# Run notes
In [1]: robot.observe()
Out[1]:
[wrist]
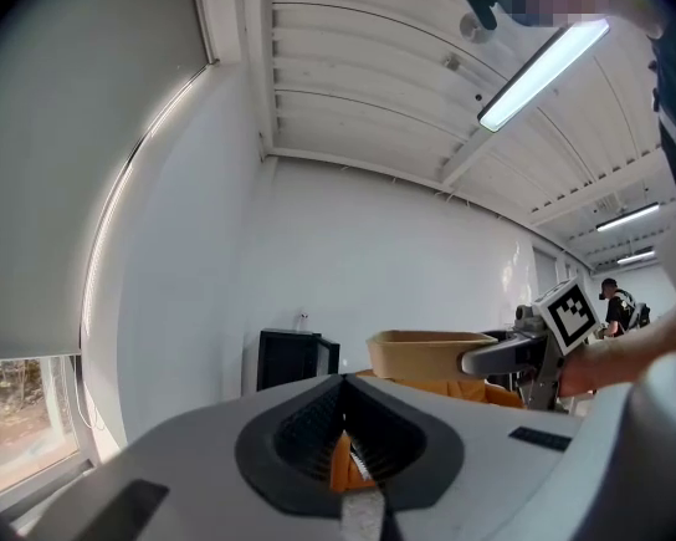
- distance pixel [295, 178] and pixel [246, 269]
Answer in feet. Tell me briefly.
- That's roughly 3.4 feet.
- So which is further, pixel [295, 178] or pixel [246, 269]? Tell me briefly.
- That would be pixel [295, 178].
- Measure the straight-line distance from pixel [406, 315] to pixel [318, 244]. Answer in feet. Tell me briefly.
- The distance is about 3.5 feet.
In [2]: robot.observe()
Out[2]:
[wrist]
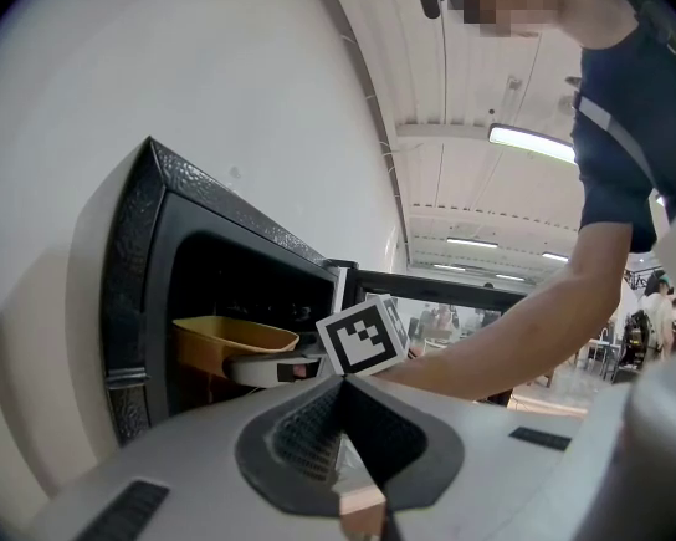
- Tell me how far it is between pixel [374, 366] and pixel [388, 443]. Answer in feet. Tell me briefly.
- They're about 0.3 feet apart.
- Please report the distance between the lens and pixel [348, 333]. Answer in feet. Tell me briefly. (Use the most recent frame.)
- 0.5 feet.
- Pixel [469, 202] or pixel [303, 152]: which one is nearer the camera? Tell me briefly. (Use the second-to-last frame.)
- Pixel [303, 152] is nearer the lens.
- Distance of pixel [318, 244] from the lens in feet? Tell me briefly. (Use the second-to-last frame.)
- Close to 5.5 feet.
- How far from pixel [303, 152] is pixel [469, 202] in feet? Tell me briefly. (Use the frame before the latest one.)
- ~7.2 feet
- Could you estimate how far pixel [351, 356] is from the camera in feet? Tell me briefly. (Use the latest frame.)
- About 0.5 feet from the camera.
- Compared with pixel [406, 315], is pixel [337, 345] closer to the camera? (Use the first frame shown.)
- Yes.
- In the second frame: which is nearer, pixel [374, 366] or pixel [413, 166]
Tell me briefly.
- Pixel [374, 366] is nearer the lens.
